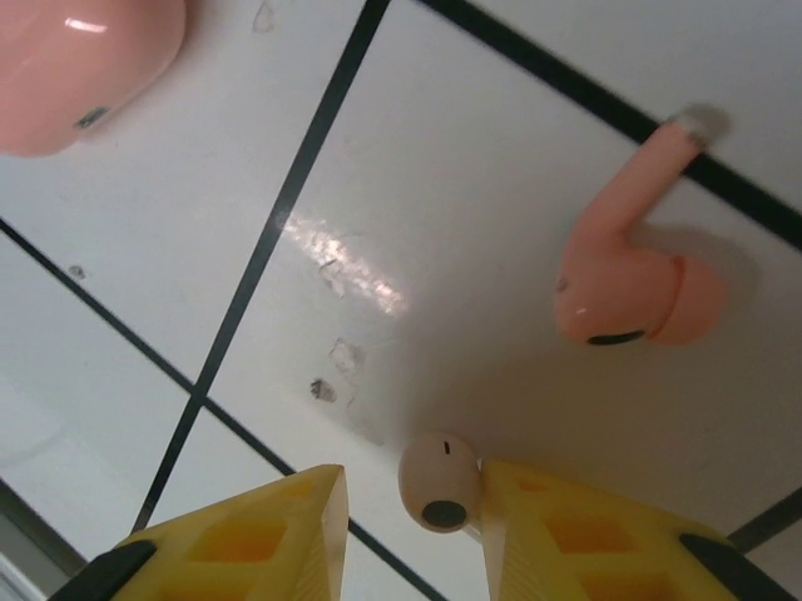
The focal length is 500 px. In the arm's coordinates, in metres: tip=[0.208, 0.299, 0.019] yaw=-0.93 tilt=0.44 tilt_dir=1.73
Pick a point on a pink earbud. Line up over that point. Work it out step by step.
Pink earbud: at (620, 294)
Going straight down, the gripper lands at: (428, 462)
Error right in the picture: about 0.032 m
Error up in the picture: about 0.042 m
Picture right, in the arm's axes = (cos(yaw), sin(yaw)) = (cos(-0.93), sin(-0.93)) = (0.598, -0.802)
Picture up, in the arm's axes = (-sin(yaw), cos(yaw)) = (0.802, 0.598)
Move = error right * picture right + error up * picture up = 0.032 * (0.598, -0.802) + 0.042 * (0.802, 0.598) = (0.053, -0.001) m
New position = tip + move = (0.208, 0.299) + (0.053, -0.001) = (0.261, 0.298) m
Length of the move = sqrt(0.053^2 + (-0.001)^2) = 0.053 m
Already lined up (within 0.02 m)? 0.053 >= 0.02, so no
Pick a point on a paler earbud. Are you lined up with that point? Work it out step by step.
Paler earbud: at (439, 478)
Going straight down, the gripper lands at: (428, 462)
Error right in the picture: about 0.006 m
Error up in the picture: about 0.007 m, ignoring height (the point only appears below the landing spot because of the viewpoint)
Picture right, in the arm's axes = (cos(yaw), sin(yaw)) = (cos(-0.93), sin(-0.93)) = (0.598, -0.802)
Picture up, in the arm's axes = (-sin(yaw), cos(yaw)) = (0.802, 0.598)
Move = error right * picture right + error up * picture up = 0.006 * (0.598, -0.802) + 0.007 * (0.802, 0.598) = (0.009, -0.001) m
New position = tip + move = (0.208, 0.299) + (0.009, -0.001) = (0.217, 0.298) m
Length of the move = sqrt(0.009^2 + (-0.001)^2) = 0.009 m
Lined up (within 0.02 m)? 0.009 < 0.02, so yes
